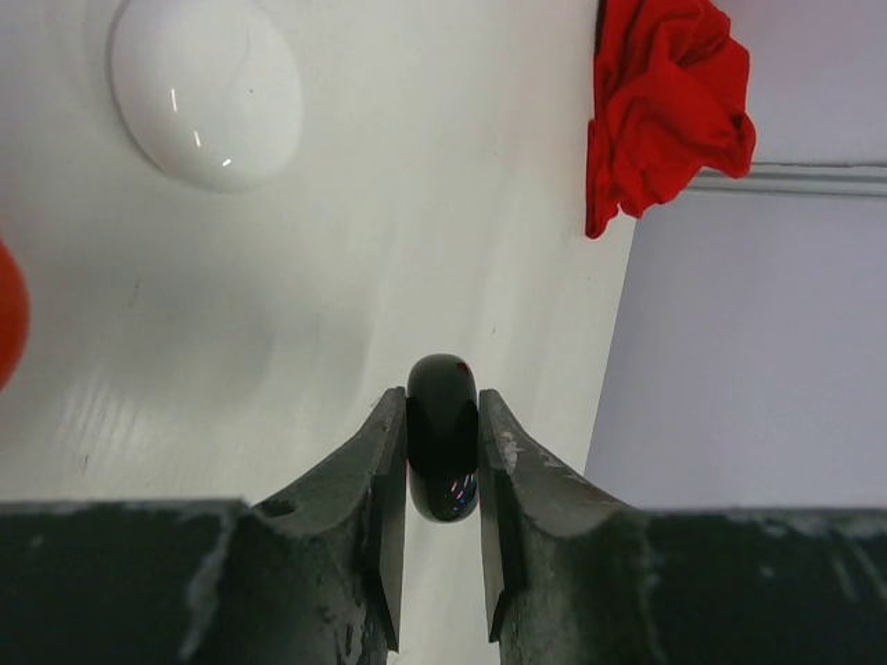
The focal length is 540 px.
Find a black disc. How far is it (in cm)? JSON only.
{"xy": [442, 441], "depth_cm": 13.9}
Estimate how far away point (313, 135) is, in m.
0.178
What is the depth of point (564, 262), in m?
0.456
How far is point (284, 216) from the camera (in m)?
0.173
